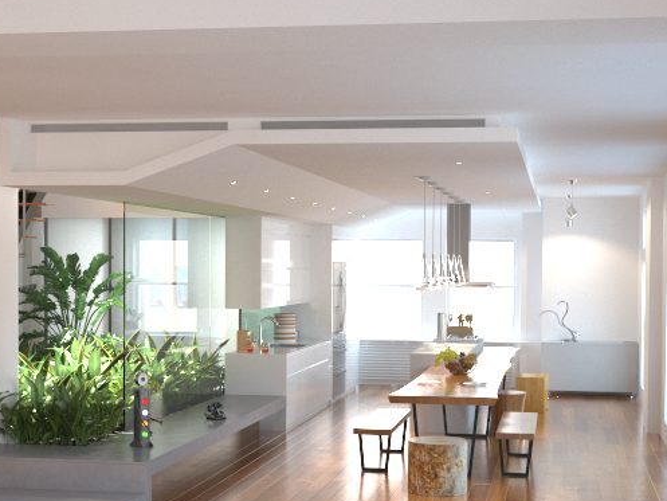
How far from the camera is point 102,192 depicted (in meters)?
8.69

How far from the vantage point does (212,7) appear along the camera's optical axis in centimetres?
445

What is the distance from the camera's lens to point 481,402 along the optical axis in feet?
31.1

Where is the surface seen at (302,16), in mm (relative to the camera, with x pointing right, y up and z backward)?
(-111, 849, -4386)

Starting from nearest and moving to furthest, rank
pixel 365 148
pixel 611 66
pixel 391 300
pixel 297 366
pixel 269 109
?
pixel 611 66
pixel 269 109
pixel 365 148
pixel 297 366
pixel 391 300

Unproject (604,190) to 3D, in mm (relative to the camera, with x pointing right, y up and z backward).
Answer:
(3347, 743, -14643)

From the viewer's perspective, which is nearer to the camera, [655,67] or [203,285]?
[655,67]

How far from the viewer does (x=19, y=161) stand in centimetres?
810

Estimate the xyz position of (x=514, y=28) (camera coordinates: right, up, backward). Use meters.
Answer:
(0.67, 0.81, -4.39)

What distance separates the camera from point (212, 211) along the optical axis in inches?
458

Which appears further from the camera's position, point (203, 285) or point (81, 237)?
point (81, 237)

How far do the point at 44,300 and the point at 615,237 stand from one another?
7.93 meters

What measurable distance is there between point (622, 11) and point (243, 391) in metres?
9.00

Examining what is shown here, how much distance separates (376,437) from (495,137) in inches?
214

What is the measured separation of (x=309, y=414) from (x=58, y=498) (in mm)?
5932

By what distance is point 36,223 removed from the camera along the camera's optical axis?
1371cm

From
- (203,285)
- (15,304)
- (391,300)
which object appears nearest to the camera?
(15,304)

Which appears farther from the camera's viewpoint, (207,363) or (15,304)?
(207,363)

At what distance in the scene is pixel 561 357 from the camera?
16059 millimetres

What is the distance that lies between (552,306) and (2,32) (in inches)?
503

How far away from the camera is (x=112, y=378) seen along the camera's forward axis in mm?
10237

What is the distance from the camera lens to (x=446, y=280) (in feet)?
38.3

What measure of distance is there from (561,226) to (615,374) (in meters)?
2.18
